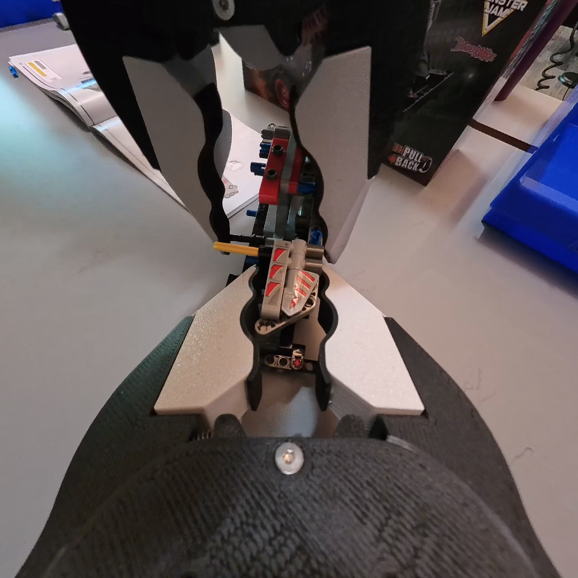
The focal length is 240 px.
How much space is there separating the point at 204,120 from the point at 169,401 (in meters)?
0.096

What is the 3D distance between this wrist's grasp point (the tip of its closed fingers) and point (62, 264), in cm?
17.4

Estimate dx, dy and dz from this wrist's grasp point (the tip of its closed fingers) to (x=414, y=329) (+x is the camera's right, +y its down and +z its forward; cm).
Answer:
(9.2, 4.4, 2.4)

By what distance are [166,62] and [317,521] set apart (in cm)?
12.8

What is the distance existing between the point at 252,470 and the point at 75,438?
14.8 centimetres

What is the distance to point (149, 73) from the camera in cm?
8.1

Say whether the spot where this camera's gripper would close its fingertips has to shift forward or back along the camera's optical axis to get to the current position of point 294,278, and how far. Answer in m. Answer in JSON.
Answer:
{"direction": "back", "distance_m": 0.043}

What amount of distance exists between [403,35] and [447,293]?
17.4cm

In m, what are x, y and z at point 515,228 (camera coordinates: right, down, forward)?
(0.197, -0.053, 0.211)

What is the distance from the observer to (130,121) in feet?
0.308

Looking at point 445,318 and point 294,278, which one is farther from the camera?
point 445,318

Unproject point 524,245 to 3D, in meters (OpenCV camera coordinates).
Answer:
(0.215, -0.040, 0.221)

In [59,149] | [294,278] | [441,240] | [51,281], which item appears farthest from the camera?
[59,149]

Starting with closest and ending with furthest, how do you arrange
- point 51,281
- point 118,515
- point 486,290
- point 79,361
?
point 118,515 → point 79,361 → point 51,281 → point 486,290

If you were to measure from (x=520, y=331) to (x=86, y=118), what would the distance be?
17.24 inches

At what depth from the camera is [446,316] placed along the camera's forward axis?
183 mm

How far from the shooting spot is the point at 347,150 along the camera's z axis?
0.091 metres

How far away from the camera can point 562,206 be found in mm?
174

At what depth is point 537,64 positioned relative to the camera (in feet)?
6.946

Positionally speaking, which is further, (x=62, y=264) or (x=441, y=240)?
(x=441, y=240)

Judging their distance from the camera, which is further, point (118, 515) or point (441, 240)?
point (441, 240)

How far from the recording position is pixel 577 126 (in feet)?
1.051

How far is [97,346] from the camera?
0.157 m

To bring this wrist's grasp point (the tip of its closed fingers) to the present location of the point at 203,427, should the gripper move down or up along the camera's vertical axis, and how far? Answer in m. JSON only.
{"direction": "down", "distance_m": 0.051}

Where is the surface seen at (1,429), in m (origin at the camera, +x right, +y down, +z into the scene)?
(-0.158, 0.077, 0.133)

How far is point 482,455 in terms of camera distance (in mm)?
54

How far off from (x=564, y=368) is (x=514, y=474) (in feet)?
0.289
